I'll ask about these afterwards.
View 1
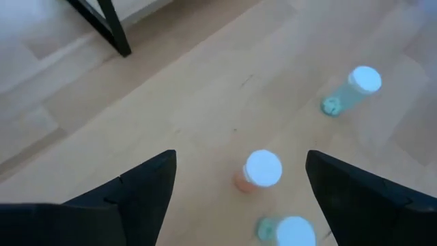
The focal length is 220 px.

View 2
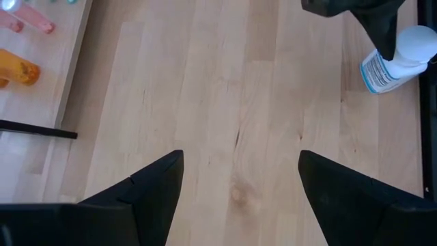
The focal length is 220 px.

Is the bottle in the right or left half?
Right
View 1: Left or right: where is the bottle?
Right
